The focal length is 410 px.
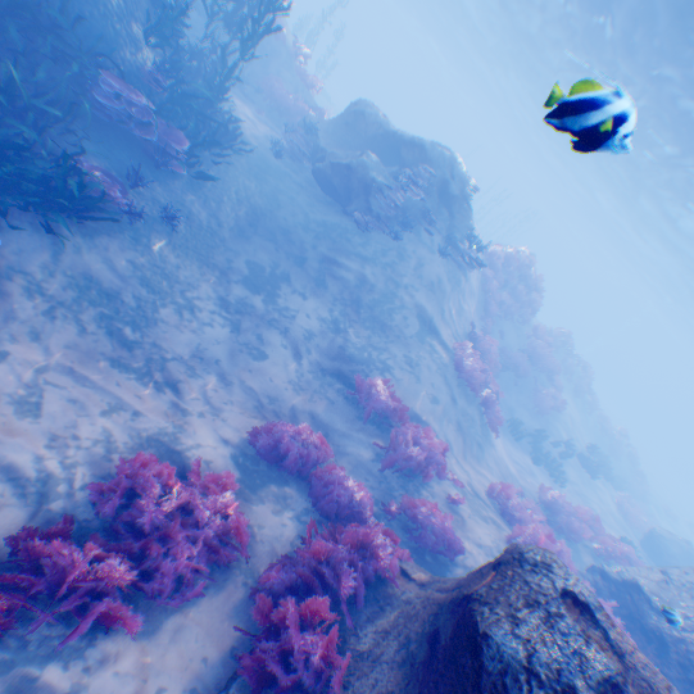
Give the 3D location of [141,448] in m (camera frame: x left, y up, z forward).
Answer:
(3.28, -1.61, 6.35)

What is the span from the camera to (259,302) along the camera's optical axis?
33.5 feet

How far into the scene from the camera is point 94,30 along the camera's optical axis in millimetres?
8545

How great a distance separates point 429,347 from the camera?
1307cm

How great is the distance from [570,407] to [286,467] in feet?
75.4

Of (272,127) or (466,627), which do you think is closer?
(466,627)

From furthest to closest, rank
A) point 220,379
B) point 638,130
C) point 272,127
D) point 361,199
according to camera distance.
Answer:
point 638,130 → point 272,127 → point 361,199 → point 220,379

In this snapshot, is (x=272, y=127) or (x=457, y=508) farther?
(x=272, y=127)

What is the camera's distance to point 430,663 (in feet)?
14.9

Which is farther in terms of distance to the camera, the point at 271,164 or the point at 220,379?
the point at 271,164

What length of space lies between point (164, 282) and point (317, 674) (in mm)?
7357

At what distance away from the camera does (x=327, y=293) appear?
1179 centimetres

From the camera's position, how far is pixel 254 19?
10.8 metres

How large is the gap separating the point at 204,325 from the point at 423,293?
24.9 ft

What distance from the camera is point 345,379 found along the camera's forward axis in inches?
415

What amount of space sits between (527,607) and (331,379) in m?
6.81

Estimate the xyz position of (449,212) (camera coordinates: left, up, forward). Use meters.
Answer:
(-3.87, 5.14, 15.97)

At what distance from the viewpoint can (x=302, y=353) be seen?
1020 cm

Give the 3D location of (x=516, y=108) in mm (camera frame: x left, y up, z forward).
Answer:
(-17360, 24684, 43718)

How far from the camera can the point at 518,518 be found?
35.8ft

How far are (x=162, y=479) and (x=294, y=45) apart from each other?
22.1 metres

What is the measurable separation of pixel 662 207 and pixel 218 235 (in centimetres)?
3226

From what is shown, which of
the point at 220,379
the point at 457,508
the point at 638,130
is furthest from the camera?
the point at 638,130
